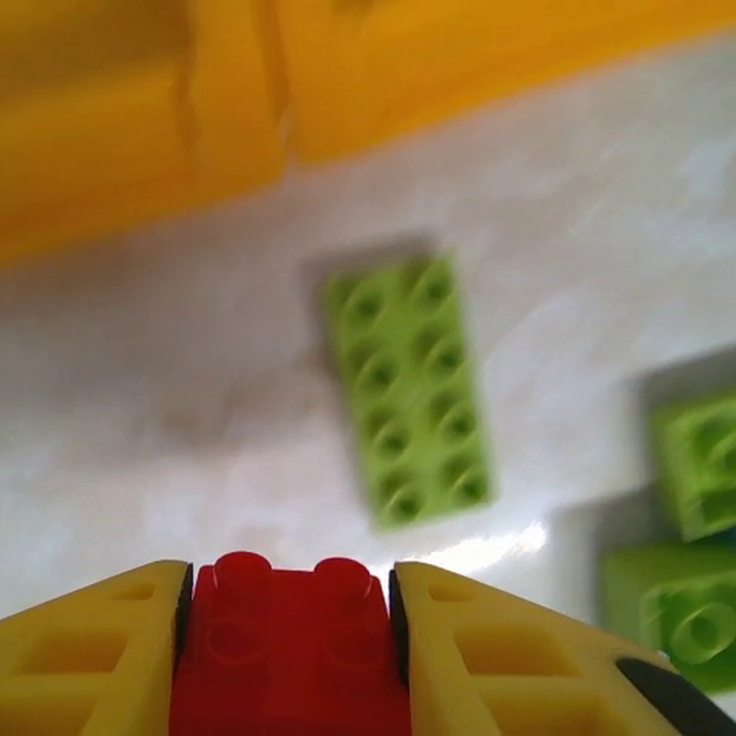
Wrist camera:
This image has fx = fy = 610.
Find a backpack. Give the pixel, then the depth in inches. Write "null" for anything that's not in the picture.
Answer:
null
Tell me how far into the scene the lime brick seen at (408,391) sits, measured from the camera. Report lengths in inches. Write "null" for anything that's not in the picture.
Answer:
5.6 in
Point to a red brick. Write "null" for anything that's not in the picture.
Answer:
(289,667)
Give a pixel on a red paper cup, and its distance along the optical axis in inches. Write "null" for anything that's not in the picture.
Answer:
null
